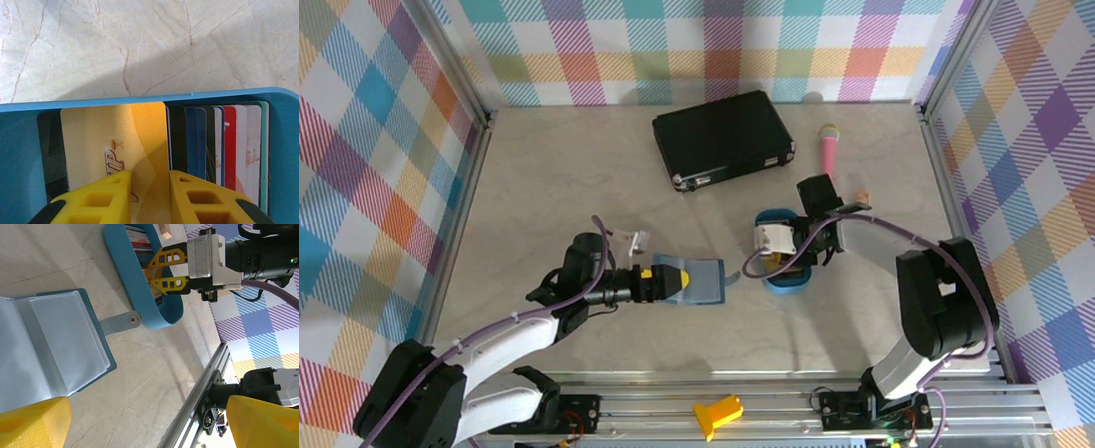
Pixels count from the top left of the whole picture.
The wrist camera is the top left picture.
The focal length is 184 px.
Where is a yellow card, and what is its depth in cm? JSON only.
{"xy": [112, 135], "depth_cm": 8.4}
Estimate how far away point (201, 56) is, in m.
0.129
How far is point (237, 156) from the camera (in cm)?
10.9
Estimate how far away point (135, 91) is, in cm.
11.8
